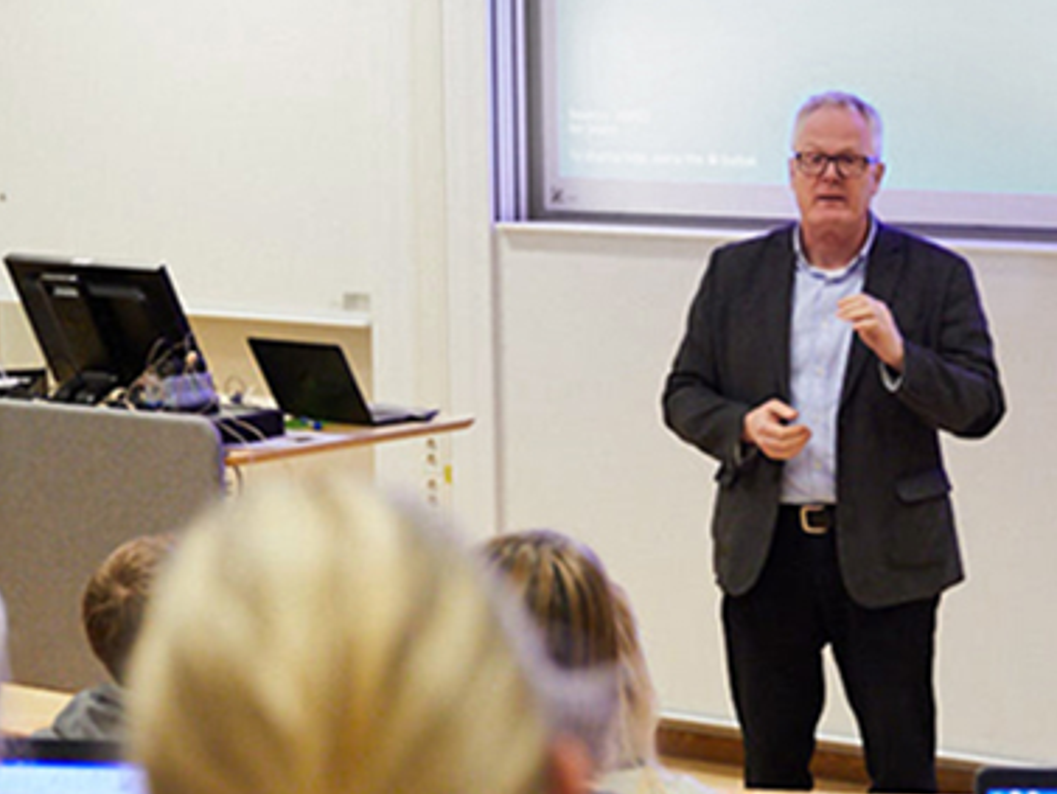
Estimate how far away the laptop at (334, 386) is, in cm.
508.6
